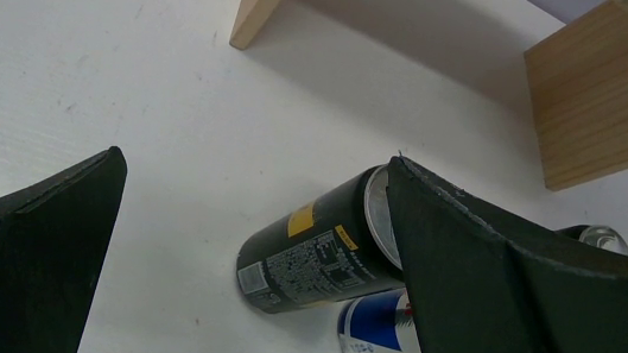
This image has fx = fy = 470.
The black can at column 317, row 251, left or right of the fingertips, and how much? Report lengths in inches. Just the number. Use signs: + is right.
Answer: 1
How long is a straight line from the fingertips to the blue can at column 382, row 335? Report lengths in inches. Just the number.
Answer: 8
What's the range from the camera to the black can at column 317, row 251? Report lengths in inches. Just the number.
Answer: 9
